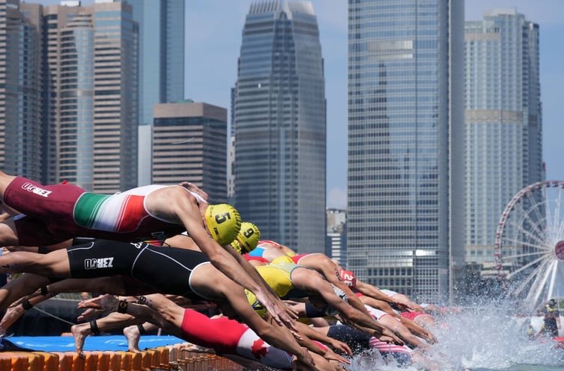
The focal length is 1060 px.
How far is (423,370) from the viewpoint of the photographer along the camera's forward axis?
614 inches

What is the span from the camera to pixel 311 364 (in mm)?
10205

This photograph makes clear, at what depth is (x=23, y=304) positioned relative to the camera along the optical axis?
11.9 m

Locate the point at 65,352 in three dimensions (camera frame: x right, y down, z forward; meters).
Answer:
(-2.81, 2.16, 13.75)

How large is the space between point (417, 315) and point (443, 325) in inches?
137

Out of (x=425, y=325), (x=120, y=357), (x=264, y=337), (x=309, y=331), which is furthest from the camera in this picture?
(x=425, y=325)

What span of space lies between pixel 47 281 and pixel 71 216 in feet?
4.30

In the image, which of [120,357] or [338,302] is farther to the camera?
[120,357]

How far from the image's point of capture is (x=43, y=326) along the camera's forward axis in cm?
4689

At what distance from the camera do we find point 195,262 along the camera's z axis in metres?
10.2

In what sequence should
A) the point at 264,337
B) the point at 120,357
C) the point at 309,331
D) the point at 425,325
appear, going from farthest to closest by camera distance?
the point at 425,325, the point at 120,357, the point at 309,331, the point at 264,337

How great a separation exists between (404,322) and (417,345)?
1.26 m

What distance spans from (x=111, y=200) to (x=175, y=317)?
2133 mm

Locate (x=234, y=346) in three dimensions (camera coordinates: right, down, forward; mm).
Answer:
(-516, 1753, 11553)

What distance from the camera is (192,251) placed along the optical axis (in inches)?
415

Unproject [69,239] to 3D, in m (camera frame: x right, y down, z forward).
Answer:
(-2.20, 0.56, 10.95)

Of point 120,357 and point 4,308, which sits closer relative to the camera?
point 4,308

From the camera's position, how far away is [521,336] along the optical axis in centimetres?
3494

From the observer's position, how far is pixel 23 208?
10.0 metres

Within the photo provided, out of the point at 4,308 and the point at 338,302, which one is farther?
the point at 338,302

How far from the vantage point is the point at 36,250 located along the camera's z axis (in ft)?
37.9

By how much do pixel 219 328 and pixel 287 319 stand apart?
245 centimetres

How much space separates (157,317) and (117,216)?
227 cm
